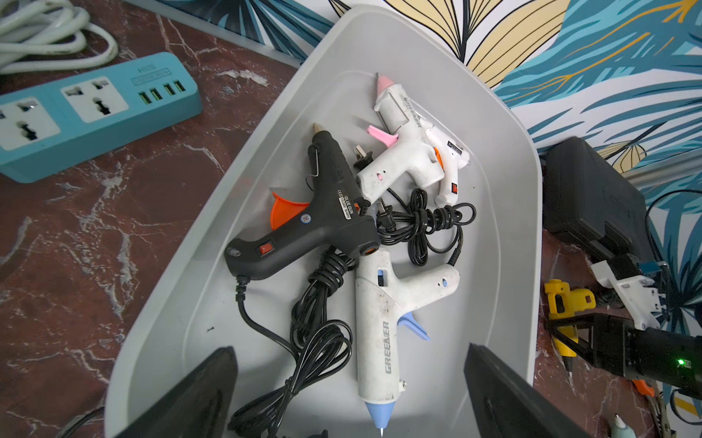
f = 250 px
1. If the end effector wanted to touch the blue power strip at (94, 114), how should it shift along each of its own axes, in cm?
21.6 to the left, 6.8 up, 16.0 forward
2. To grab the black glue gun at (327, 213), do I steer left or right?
left
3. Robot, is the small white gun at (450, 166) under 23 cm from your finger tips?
No.
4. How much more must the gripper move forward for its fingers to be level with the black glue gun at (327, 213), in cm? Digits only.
15.5
